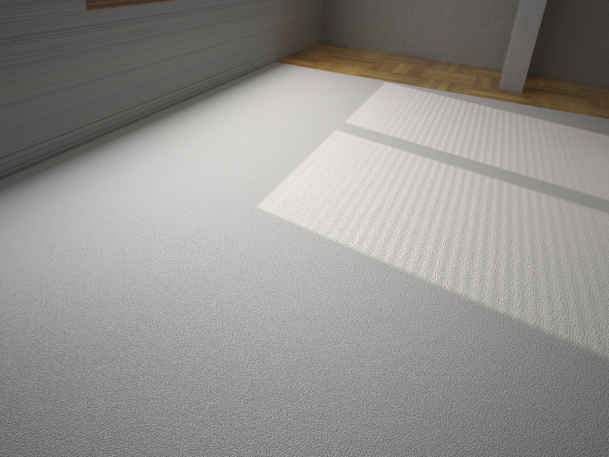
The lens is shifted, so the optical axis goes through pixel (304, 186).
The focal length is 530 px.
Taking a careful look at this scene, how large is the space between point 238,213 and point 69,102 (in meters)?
1.09

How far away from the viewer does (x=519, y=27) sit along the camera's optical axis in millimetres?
4578

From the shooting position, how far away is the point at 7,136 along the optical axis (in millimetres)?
2301

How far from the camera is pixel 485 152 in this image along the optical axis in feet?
10.6

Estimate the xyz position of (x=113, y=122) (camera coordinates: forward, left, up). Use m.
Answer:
(2.96, 1.07, 0.36)

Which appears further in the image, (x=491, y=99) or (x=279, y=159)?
(x=491, y=99)

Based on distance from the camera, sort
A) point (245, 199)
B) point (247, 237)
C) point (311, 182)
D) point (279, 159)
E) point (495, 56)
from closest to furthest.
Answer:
point (247, 237) → point (245, 199) → point (311, 182) → point (279, 159) → point (495, 56)

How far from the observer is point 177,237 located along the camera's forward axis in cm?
202

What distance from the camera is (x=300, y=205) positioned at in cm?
236

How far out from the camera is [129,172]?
251cm

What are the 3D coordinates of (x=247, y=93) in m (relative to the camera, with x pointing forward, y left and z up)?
(3.95, 0.43, 0.70)

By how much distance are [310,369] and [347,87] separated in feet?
10.6

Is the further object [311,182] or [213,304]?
[311,182]

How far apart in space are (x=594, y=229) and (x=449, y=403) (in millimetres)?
1434

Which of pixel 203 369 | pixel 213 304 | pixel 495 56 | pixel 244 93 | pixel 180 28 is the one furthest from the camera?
pixel 495 56

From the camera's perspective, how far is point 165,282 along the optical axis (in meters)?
1.76

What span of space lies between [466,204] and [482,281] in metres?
0.65

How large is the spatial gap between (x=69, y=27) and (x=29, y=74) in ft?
1.04

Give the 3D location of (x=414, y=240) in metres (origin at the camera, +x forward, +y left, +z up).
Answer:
(2.17, -0.45, -0.22)

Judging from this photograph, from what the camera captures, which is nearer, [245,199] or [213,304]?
[213,304]

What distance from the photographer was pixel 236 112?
138 inches

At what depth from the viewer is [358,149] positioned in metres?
3.07

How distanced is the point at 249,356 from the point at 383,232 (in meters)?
0.92
